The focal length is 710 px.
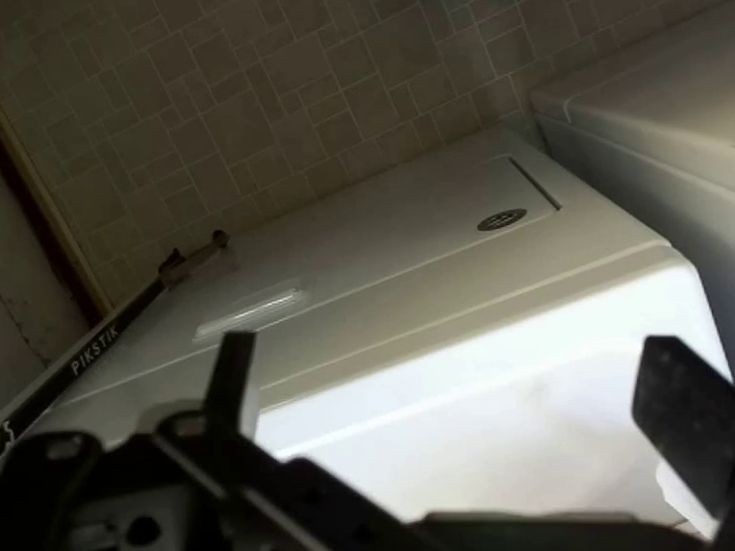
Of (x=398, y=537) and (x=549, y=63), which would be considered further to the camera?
(x=549, y=63)

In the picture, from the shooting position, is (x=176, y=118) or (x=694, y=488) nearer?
(x=694, y=488)

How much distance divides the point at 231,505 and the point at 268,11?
4.537 feet

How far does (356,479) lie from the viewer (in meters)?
0.520

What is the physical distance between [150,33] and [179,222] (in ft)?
1.261

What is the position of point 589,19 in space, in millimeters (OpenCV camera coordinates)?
(401, -467, 1329)

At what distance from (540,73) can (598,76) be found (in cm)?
25.2

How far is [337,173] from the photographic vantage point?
1.430 metres

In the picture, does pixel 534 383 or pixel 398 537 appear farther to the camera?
pixel 534 383

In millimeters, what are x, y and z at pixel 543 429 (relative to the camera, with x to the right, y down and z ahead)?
(121, 107, 500)

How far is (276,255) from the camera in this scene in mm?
1048

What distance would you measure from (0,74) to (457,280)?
1.243 m

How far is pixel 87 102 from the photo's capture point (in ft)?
4.662

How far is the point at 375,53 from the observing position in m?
1.364

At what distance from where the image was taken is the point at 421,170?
4.061 feet

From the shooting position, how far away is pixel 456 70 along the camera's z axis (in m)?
1.365

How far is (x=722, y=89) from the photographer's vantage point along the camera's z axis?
2.275 feet
